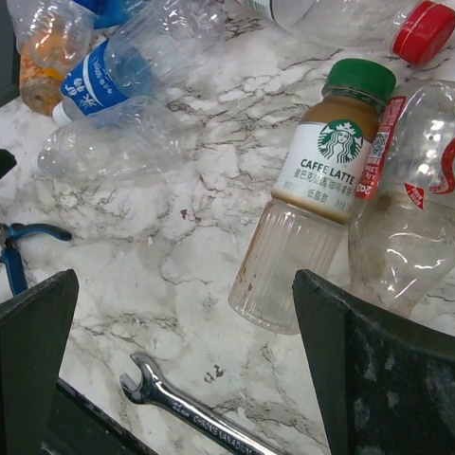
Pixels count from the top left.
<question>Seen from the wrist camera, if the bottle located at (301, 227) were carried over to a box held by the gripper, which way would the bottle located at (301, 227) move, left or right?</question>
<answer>Left</answer>
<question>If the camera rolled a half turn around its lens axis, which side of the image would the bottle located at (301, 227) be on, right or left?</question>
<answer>Left</answer>
